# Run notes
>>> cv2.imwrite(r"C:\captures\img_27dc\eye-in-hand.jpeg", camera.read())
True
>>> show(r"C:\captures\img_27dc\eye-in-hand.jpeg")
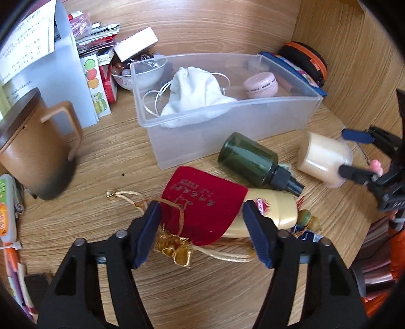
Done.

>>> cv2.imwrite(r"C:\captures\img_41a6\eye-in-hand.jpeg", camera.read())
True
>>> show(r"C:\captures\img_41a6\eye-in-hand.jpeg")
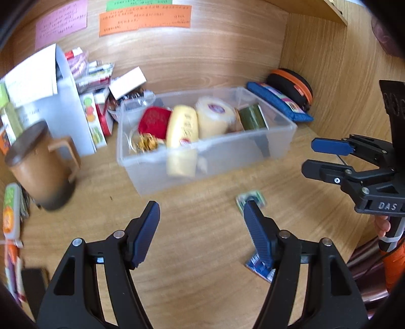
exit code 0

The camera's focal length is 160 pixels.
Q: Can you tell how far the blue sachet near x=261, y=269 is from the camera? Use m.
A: I'd say 0.130 m.
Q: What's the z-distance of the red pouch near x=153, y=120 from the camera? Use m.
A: The red pouch near x=153, y=120 sits about 0.220 m away.
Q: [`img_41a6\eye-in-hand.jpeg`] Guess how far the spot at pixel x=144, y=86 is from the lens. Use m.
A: Close to 0.324 m.
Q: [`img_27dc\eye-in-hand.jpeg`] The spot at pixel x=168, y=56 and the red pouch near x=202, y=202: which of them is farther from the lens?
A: The spot at pixel x=168, y=56, it's more distant.
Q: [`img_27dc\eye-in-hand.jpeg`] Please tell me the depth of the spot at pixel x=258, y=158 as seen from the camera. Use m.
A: Estimated at 0.139 m.
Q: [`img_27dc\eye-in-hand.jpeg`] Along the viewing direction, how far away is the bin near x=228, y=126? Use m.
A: 0.151 m.
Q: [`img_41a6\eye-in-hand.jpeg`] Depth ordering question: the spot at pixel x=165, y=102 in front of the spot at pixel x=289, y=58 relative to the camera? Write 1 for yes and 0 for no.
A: 1
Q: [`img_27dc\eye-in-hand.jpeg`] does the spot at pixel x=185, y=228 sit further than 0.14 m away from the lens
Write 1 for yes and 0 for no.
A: 0
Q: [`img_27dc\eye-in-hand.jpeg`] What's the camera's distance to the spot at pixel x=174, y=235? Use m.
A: Close to 0.106 m.
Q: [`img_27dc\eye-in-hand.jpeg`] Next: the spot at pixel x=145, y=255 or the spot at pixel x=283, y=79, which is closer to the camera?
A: I'd say the spot at pixel x=145, y=255.
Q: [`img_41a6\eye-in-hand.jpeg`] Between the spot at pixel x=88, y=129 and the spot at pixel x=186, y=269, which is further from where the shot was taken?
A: The spot at pixel x=88, y=129 lies farther out.
